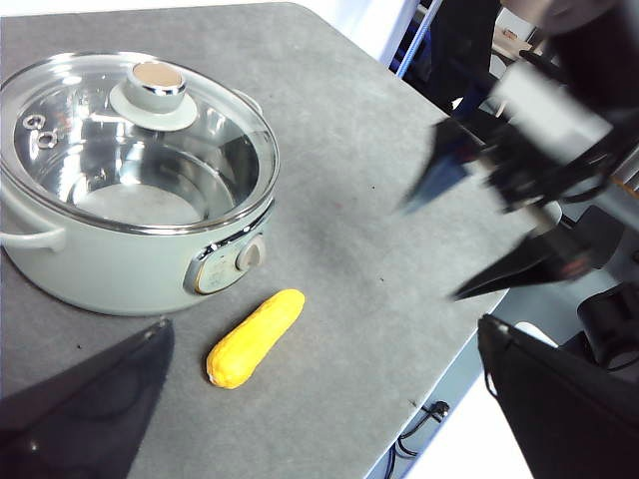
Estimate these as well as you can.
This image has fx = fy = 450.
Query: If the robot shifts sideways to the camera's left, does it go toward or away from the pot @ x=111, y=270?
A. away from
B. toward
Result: B. toward
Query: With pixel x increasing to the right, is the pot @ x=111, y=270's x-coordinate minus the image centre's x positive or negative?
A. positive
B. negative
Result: B. negative
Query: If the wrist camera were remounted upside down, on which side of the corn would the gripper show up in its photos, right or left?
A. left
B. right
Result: A. left
